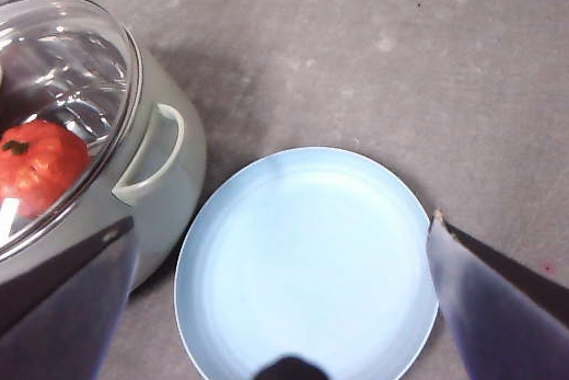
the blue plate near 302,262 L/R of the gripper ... right
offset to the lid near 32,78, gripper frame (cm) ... left by 22.6; down by 4.2; forward by 32.1
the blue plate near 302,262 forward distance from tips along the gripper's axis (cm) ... 20.9
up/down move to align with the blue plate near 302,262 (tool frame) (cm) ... down by 16.1
